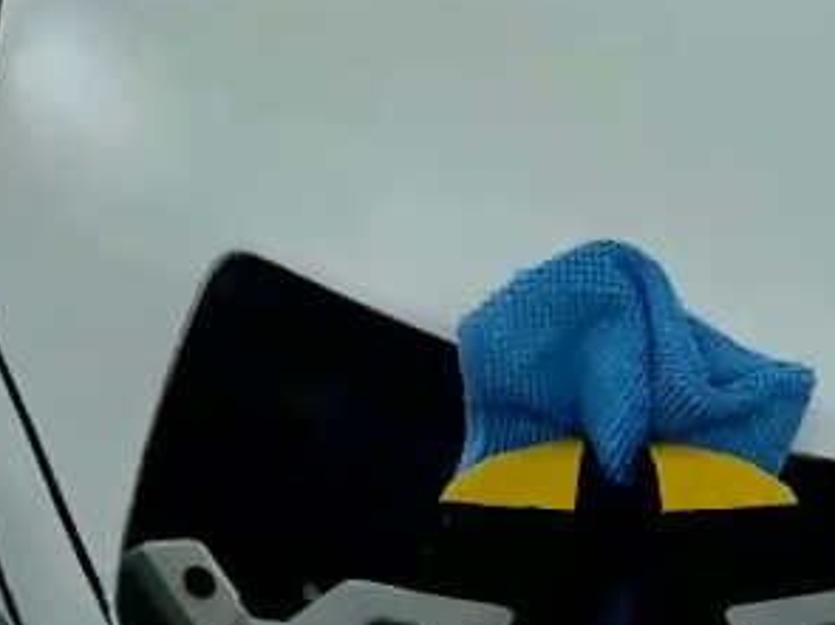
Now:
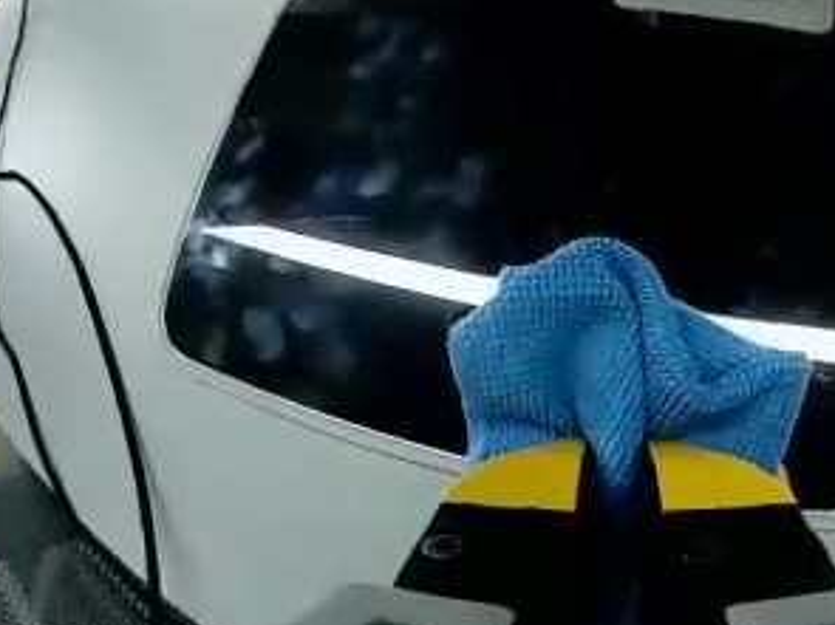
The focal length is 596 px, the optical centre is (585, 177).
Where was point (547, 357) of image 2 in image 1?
moved
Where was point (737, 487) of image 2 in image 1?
on the gripper
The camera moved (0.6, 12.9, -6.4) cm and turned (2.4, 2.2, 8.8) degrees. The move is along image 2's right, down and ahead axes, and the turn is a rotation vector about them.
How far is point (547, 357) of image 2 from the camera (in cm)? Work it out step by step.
Same point in image 1: it moved, so can't triangulate
Depth by eye ≈ 11.2 cm
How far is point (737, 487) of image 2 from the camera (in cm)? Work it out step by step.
Same point in image 1: it moves with the camera, so can't triangulate
Depth by eye ≈ 8.7 cm
